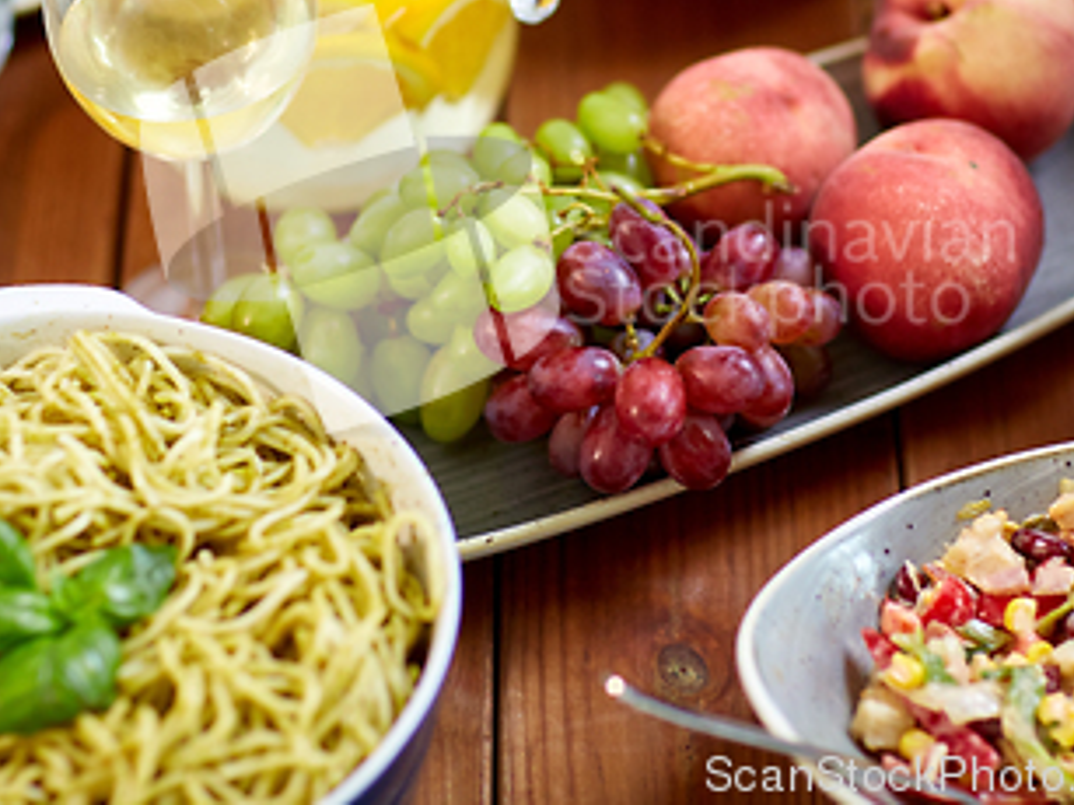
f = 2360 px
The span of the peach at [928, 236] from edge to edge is 7.5 cm.
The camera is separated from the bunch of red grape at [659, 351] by 75.6 cm.
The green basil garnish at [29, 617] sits 62.2 cm from the camera.
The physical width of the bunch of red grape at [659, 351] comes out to 9.2 cm.
